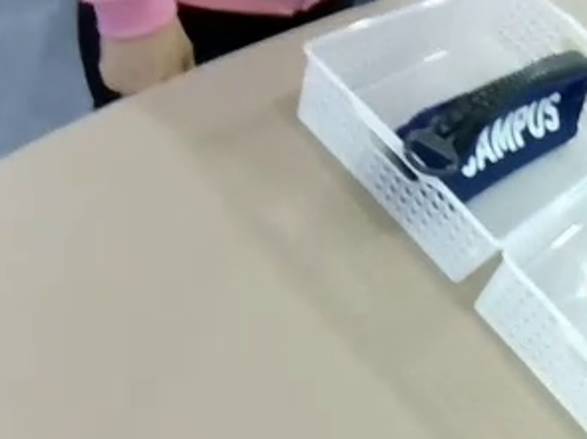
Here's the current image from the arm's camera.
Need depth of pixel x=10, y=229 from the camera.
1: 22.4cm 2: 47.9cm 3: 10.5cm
2
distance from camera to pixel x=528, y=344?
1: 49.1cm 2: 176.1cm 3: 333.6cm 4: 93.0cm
1
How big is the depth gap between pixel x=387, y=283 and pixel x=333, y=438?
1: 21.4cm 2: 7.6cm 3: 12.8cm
2
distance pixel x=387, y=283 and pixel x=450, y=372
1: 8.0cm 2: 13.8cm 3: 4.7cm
1
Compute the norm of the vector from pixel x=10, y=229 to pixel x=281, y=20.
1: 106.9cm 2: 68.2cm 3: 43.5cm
3
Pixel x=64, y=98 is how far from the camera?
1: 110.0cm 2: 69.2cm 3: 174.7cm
3
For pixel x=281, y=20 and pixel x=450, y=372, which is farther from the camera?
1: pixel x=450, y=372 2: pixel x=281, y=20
2
